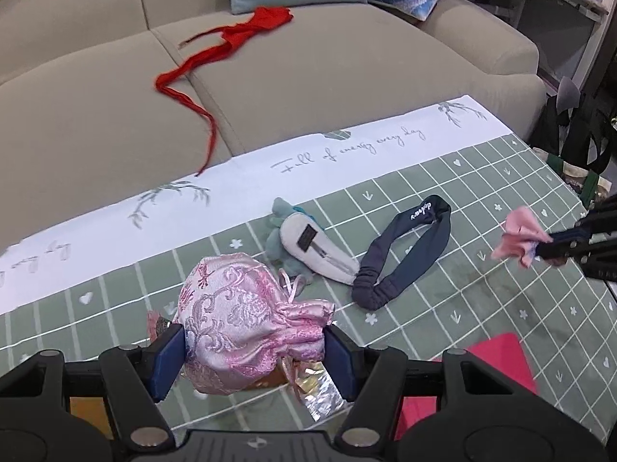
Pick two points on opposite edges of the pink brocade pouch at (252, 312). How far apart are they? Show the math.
Actual size ≈ 5.5 cm
Edge pixels: (237, 253), (268, 375)
Apparent size = √((268 - 237)² + (375 - 253)²) = 126 px
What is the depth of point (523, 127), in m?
0.814
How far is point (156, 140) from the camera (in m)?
0.546
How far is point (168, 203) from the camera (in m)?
0.463
